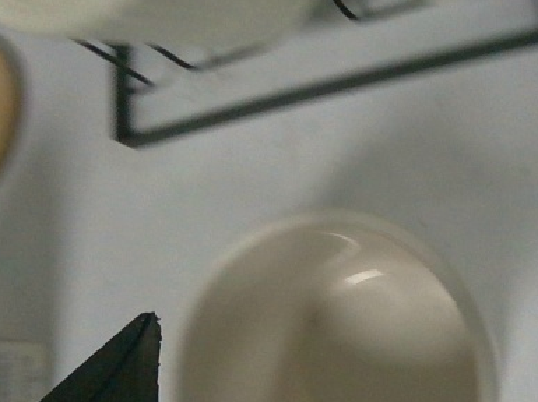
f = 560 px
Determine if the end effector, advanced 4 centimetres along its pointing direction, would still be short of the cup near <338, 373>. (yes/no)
yes

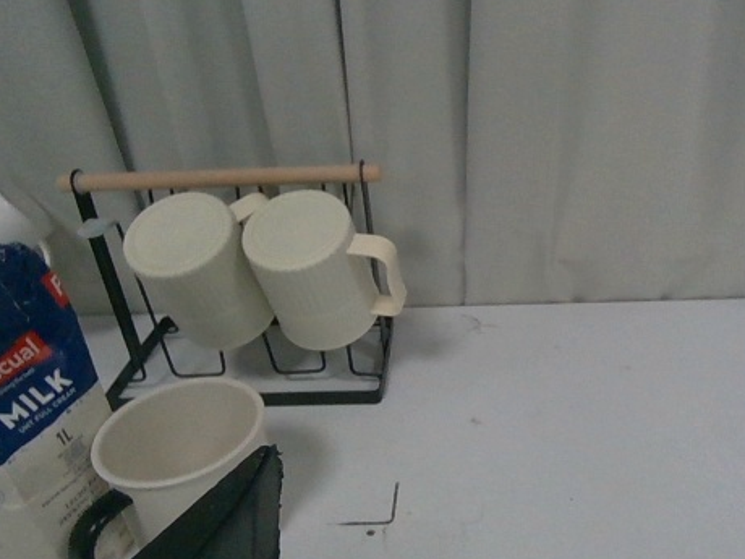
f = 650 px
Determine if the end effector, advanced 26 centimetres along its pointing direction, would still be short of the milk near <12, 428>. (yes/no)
no

